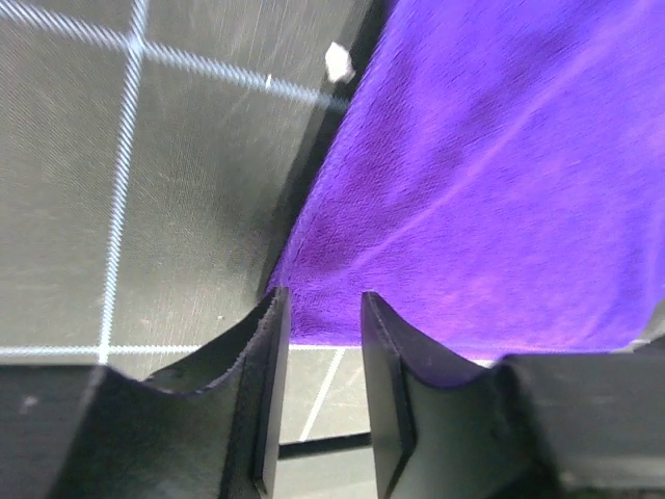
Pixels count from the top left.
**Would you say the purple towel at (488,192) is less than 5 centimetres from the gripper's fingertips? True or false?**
False.

